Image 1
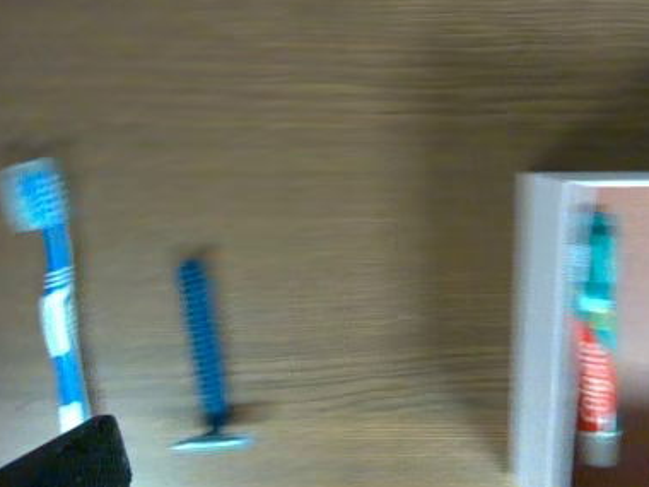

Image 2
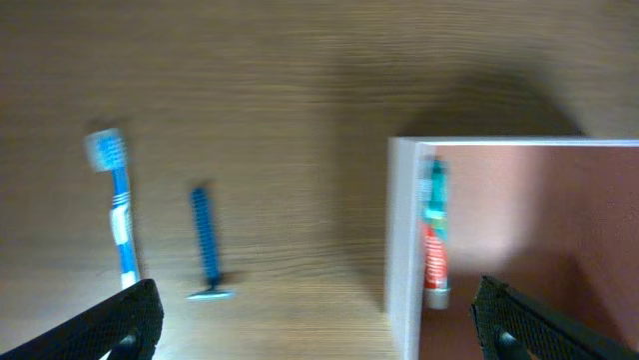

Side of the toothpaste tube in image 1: right.
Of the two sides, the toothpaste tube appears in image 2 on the right.
